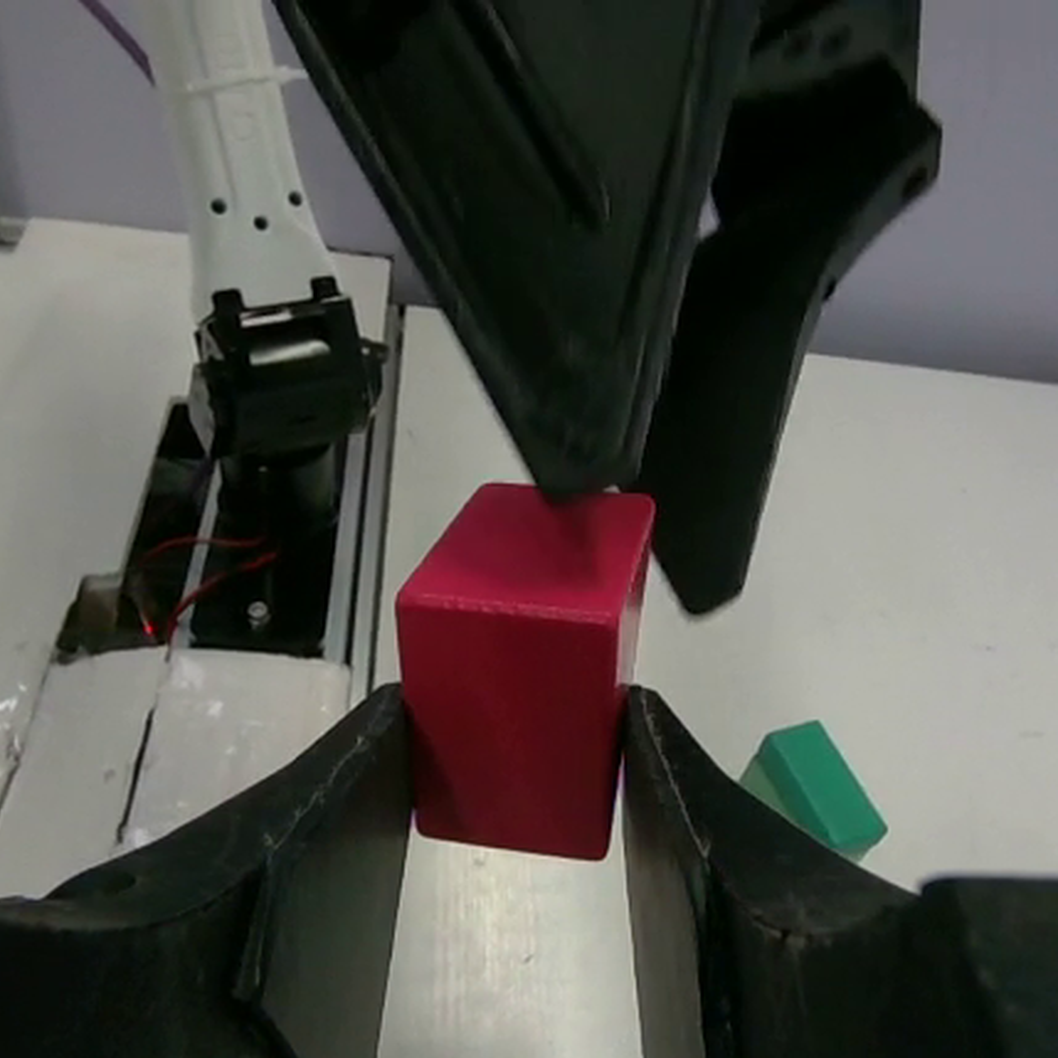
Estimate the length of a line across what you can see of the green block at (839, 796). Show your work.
Physical span ≈ 6.3 cm
Endpoints: (763, 743), (886, 829)
Span in pixels = √((886 - 763)² + (829 - 743)²) = 150 px
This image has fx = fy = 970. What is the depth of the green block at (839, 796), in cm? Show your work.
Distance from the camera = focal length · physical span / span in pixels = 970 · 6.3 / 150 = 40.7 cm
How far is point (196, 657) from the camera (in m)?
0.501
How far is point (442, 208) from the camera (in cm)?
12.9
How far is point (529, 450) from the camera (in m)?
0.122
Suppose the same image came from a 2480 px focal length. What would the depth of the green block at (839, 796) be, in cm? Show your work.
Distance from the camera = focal length · physical span / span in pixels = 2480 · 6.3 / 150 = 104.2 cm
